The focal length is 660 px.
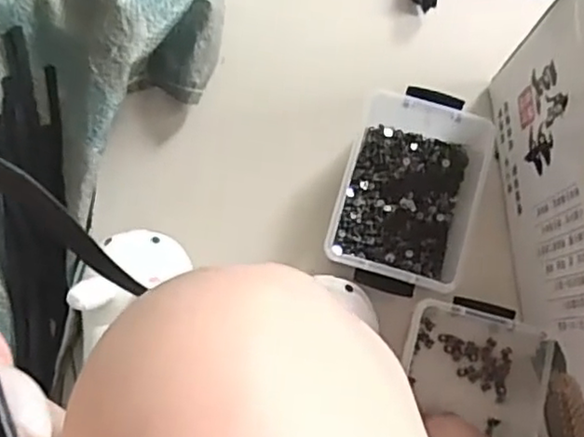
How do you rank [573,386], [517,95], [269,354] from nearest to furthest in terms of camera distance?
[269,354] < [573,386] < [517,95]

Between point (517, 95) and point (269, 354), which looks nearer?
point (269, 354)

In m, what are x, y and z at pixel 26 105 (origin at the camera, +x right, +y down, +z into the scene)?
(-0.277, -0.118, 0.691)

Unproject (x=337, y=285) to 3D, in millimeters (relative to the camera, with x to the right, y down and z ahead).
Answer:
(42, 63, 608)

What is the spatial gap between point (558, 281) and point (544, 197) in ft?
0.243

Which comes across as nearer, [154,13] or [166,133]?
[154,13]

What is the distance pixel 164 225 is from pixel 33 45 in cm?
25.1

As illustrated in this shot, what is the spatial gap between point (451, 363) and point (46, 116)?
48.1 centimetres

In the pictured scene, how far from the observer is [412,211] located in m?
0.659

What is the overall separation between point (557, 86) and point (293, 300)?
41.2 centimetres

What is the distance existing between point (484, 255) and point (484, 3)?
10.99 inches

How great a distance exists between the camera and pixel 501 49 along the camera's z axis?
70.5 cm

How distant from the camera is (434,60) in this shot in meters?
0.704

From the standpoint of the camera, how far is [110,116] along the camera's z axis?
0.596 meters

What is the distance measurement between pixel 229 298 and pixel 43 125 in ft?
1.839

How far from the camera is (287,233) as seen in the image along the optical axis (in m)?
0.644

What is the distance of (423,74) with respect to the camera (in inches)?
27.56

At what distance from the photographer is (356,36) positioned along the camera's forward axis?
0.713 meters

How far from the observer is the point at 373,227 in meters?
0.650

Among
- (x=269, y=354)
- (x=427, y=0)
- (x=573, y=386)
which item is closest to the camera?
(x=269, y=354)

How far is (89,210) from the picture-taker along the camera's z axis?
1.997ft

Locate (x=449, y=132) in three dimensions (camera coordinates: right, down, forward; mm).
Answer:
(163, -89, 678)

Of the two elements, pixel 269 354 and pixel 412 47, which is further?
pixel 412 47
